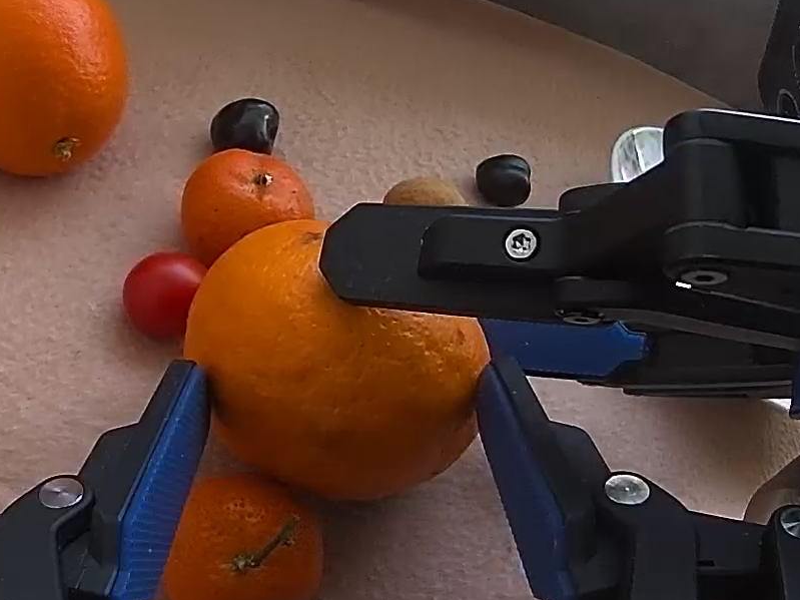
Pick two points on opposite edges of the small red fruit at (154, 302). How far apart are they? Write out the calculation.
Physical size ~ 2.3 cm
Edge pixels: (144, 332), (174, 251)
Size in the image = sqrt((174 - 144)**2 + (332 - 251)**2) = 86 px
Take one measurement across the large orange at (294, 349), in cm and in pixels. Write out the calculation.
Physical size ~ 6.4 cm
Edge pixels: (200, 287), (457, 455)
Size in the image = sqrt((457 - 200)**2 + (455 - 287)**2) = 307 px
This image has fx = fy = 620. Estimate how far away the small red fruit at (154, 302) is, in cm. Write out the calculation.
Depth = focal length * physical size / size in the image = 620 * 2.3 / 86 = 16.6 cm
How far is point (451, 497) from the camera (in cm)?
15.7
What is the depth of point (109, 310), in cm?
16.1
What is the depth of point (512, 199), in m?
0.25
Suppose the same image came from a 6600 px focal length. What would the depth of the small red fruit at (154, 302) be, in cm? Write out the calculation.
Depth = focal length * physical size / size in the image = 6600 * 2.3 / 86 = 176.5 cm
